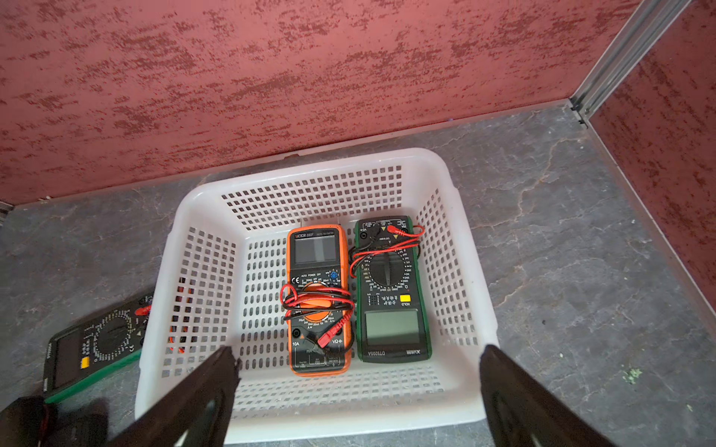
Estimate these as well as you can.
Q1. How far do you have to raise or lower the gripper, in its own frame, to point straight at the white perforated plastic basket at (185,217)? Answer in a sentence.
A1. For the arm to point straight at the white perforated plastic basket at (185,217), its up/down shift in gripper coordinates is 5.8 cm down.

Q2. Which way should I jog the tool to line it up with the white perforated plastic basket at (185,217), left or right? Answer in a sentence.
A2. Compared with the jaws, the white perforated plastic basket at (185,217) is off to the left.

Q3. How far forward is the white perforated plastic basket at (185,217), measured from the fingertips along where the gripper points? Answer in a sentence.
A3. Measured along the approach axis, the fingertips are short of the white perforated plastic basket at (185,217) by 23.3 cm.

